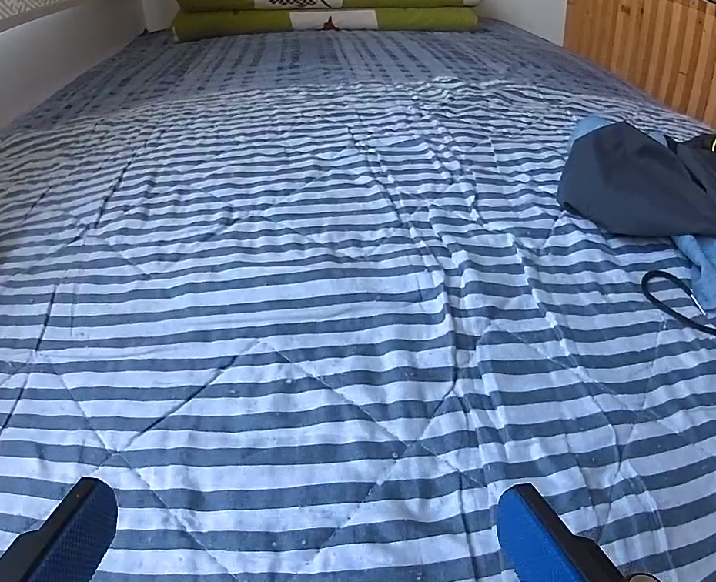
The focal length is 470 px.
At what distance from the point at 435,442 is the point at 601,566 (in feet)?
0.56

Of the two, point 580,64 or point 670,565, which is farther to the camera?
point 580,64

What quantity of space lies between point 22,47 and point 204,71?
0.47 meters

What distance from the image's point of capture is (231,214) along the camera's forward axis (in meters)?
0.41

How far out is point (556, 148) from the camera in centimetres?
54.4

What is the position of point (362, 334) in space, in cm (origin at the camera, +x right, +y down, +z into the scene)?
(0.3, 2.7, 29.5)

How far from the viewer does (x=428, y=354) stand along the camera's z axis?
11.09 inches

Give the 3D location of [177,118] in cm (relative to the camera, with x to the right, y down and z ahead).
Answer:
(-25.9, -26.2, 63.1)

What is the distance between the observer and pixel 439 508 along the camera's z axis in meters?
0.21

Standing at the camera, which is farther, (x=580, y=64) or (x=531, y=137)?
(x=580, y=64)

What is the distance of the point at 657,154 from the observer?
1.286ft

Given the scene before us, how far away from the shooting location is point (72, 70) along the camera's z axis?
1.03 m

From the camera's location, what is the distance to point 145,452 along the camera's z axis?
224mm

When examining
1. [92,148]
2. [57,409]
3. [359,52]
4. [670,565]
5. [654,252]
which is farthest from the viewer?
[359,52]

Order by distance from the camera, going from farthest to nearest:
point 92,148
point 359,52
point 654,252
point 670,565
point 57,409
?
point 359,52
point 92,148
point 654,252
point 57,409
point 670,565

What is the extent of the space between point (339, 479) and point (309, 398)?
53 mm

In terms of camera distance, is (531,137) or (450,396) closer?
(450,396)

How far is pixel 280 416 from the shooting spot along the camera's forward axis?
0.25 m

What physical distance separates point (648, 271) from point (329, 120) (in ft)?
1.39

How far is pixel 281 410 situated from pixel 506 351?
0.14 meters

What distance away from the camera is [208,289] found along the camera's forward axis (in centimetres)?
32.4

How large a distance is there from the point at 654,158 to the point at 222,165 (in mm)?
451

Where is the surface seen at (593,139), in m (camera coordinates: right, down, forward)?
(0.226, -0.147, 0.396)
